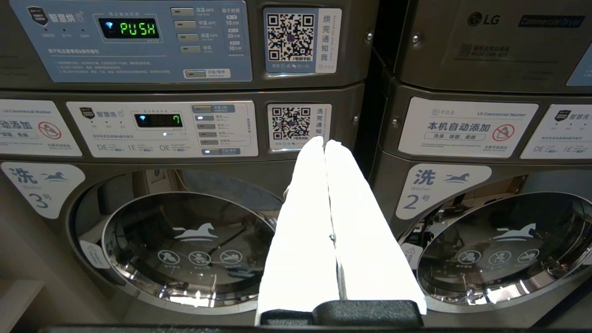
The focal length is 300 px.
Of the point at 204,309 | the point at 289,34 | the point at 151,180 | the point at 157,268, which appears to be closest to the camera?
the point at 289,34

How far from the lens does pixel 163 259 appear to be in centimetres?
74.1

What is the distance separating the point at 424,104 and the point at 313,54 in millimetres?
189

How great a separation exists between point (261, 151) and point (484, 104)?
35.7cm

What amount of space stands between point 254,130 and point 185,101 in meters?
0.111

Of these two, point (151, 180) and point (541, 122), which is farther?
point (151, 180)

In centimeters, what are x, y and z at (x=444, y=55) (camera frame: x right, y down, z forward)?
(20.2, -15.7, 41.9)

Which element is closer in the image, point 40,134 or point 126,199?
point 40,134

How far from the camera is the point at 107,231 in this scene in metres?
0.682

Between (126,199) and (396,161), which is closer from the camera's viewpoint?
(396,161)

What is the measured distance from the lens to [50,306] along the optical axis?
2.896 feet

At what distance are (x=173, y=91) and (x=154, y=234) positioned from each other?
0.387 metres

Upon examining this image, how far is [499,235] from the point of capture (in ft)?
2.297

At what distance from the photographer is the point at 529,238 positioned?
709 mm

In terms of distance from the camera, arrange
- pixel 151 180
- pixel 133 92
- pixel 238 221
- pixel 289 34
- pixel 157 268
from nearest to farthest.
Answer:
pixel 289 34 < pixel 133 92 < pixel 151 180 < pixel 238 221 < pixel 157 268

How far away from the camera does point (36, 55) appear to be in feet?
1.334

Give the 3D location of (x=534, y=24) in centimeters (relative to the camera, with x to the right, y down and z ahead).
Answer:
(30.1, -18.4, 38.5)

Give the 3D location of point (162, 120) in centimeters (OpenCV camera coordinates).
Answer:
(-20.7, -7.7, 47.0)

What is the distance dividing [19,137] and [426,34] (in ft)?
2.155

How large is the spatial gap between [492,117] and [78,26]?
23.44 inches

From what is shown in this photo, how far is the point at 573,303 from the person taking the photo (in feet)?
3.117

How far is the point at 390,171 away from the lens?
572mm

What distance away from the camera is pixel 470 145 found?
0.514 meters
